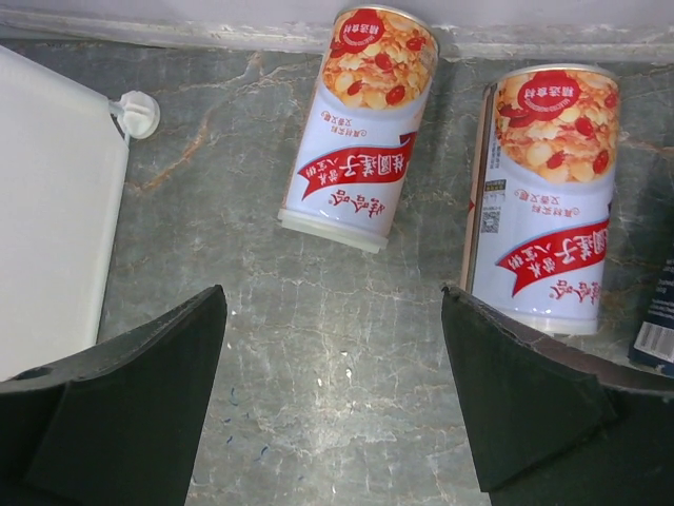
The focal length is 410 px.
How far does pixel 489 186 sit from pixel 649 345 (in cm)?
10.2

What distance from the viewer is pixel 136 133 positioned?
321 mm

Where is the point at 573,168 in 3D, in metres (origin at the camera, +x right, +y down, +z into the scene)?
(0.105, -0.038, 0.180)

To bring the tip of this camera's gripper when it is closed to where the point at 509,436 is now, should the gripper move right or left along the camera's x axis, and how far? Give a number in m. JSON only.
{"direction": "right", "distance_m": 0.041}

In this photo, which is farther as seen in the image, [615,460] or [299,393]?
[299,393]

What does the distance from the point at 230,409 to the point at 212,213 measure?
0.144 metres

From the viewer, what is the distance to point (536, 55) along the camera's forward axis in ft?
0.793

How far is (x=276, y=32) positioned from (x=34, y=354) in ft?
0.908

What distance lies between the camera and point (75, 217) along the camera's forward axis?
0.952 feet

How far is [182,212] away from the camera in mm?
315

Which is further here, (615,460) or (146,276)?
(146,276)

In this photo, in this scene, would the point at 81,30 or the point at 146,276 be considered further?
the point at 81,30

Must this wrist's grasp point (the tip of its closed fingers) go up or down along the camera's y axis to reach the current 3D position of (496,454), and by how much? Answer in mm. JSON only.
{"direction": "down", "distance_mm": 32}

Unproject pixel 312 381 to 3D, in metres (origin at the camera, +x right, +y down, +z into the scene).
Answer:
(-0.017, 0.086, 0.279)

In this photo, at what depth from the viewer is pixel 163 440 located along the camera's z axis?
96mm

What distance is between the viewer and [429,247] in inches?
10.23

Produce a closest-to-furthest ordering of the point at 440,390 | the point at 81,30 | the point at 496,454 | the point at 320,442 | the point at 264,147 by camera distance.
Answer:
the point at 496,454 → the point at 440,390 → the point at 320,442 → the point at 264,147 → the point at 81,30

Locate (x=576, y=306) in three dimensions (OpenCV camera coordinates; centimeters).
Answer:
(10.6, 2.3, 18.0)

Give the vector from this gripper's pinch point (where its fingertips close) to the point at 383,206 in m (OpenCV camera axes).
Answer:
(0.027, -0.043, 0.071)

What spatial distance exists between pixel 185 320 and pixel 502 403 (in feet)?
0.271

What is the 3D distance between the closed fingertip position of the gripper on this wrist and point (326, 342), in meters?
0.134

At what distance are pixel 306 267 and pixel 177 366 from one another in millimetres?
181

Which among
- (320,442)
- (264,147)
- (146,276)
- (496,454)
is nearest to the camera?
(496,454)

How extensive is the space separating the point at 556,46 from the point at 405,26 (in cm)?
9.2

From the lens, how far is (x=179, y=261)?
31.4 centimetres

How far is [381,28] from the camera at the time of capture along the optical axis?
0.683 ft

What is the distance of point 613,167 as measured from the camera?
19.1 cm
